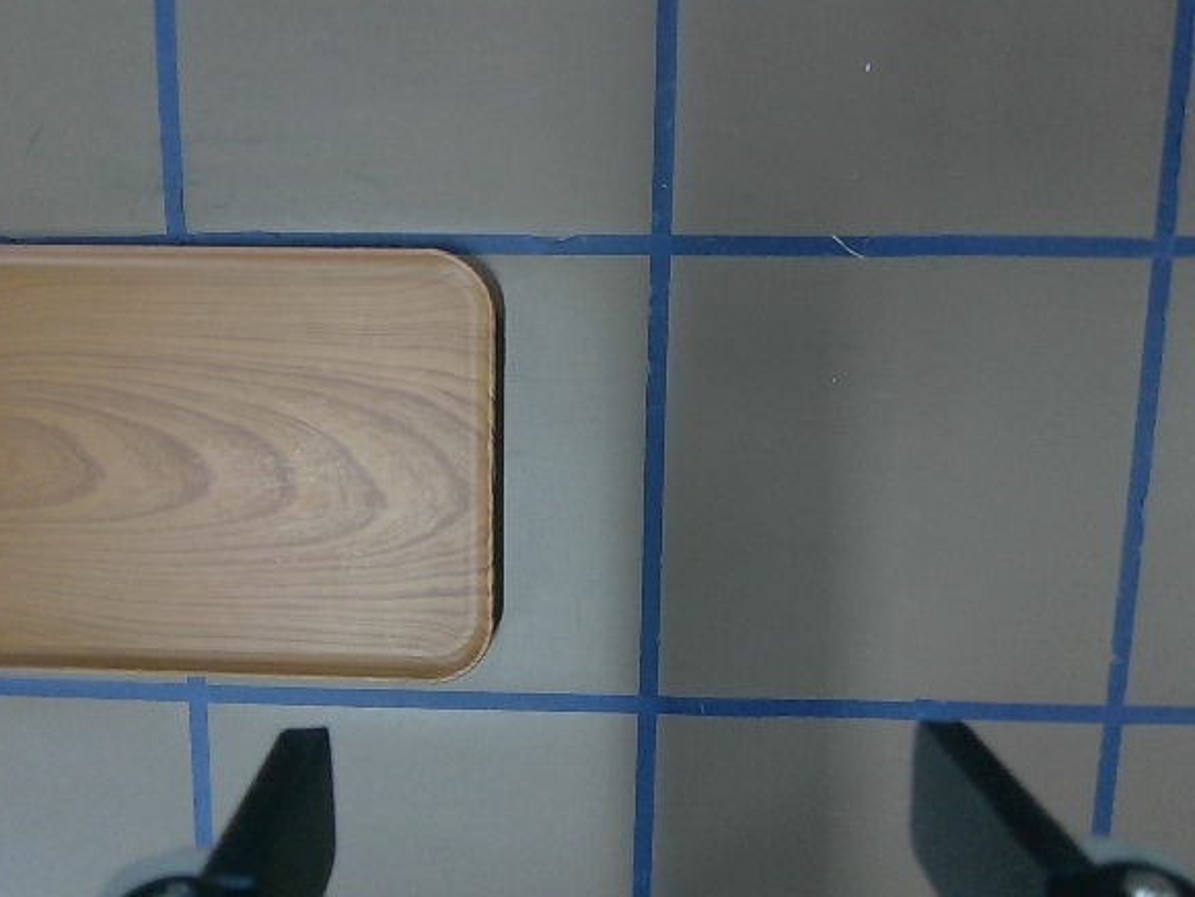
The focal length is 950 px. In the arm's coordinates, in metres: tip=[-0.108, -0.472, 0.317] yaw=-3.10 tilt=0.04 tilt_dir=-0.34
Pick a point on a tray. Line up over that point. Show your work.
Tray: pixel (188, 459)
Going straight down, the gripper lands at: (595, 456)
Error right in the image ≈ -0.211 m
Error up in the image ≈ 0.002 m
Image right, in the arm's axes = (cos(yaw), sin(yaw)) = (cos(-3.10), sin(-3.10)) = (-0.999, -0.042)
Image up, in the arm's axes = (-sin(yaw), cos(yaw)) = (0.042, -0.999)
Move = error right × image right + error up × image up = -0.211 × (-0.999, -0.042) + 0.002 × (0.042, -0.999) = (0.211, 0.007) m
New position = tip + move = (-0.108, -0.472) + (0.211, 0.007) = (0.103, -0.465) m
Length of the move = √(0.211² + 0.007²) = 0.211 m
Lined up to begin with (within 0.02 m)? 0.211 ≥ 0.02, so no
